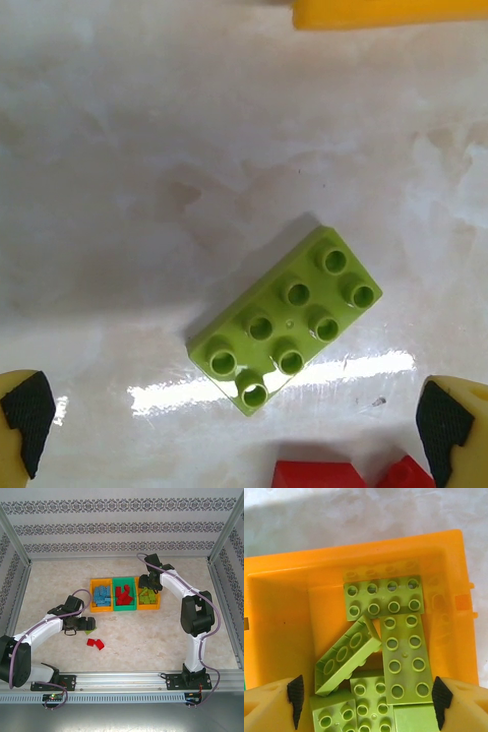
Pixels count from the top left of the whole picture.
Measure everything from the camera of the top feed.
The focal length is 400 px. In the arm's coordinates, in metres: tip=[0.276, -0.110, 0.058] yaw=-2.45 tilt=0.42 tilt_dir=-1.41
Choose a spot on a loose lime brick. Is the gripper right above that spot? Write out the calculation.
Loose lime brick: at (285, 317)
Where the gripper would land: (209, 343)
Offset right in the image ≈ 0.026 m
Offset up in the image ≈ 0.007 m
Image right, in the arm's axes = (cos(yaw), sin(yaw)) = (cos(-2.45), sin(-2.45)) = (-0.770, -0.638)
Image up, in the arm's axes = (-sin(yaw), cos(yaw)) = (0.638, -0.770)
Move = offset right × image right + offset up × image up = 0.026 × (-0.770, -0.638) + 0.007 × (0.638, -0.770) = (-0.016, -0.022) m
Target = tip + move = (0.276, -0.110) + (-0.016, -0.022) = (0.260, -0.132) m
Distance to move = √((-0.016)² + (-0.022)²) = 0.027 m
Lined up (within 0.02 m)? 0.027 ≥ 0.02, so no
